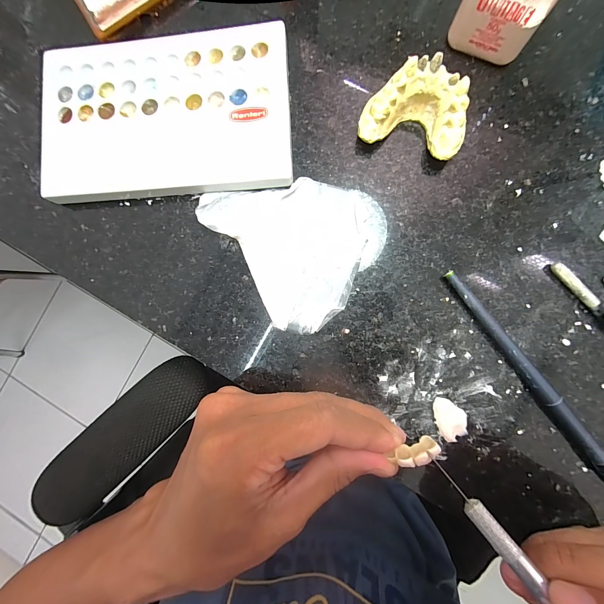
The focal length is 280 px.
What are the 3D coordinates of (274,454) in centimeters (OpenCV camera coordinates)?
(-1.1, 5.9, 10.8)

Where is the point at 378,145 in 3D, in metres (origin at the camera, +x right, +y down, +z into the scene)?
(0.045, -0.093, 0.165)

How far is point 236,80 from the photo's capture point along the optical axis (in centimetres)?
16.4

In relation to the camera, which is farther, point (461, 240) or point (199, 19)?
point (199, 19)

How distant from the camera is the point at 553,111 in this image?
0.515 ft

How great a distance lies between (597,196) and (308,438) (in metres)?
0.20

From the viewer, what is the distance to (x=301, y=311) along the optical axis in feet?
0.54

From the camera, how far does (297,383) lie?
16.3cm

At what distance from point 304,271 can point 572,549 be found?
16.3 centimetres

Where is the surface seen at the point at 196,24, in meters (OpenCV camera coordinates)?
(-0.068, -0.180, 0.180)

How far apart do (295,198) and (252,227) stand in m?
0.03

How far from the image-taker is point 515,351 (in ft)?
0.48

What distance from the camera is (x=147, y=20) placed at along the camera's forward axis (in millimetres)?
179

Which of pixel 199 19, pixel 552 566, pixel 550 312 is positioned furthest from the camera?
pixel 199 19

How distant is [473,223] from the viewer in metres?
0.16

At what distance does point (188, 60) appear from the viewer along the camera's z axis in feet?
0.55

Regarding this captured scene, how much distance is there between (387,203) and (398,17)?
114 mm

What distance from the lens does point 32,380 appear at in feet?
3.52

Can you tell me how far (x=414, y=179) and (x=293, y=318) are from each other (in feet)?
0.35

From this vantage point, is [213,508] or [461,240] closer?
[213,508]

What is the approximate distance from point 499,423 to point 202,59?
269 mm

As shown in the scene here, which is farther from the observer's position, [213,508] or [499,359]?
[499,359]

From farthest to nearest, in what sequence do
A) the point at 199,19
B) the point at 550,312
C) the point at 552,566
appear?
the point at 199,19
the point at 550,312
the point at 552,566
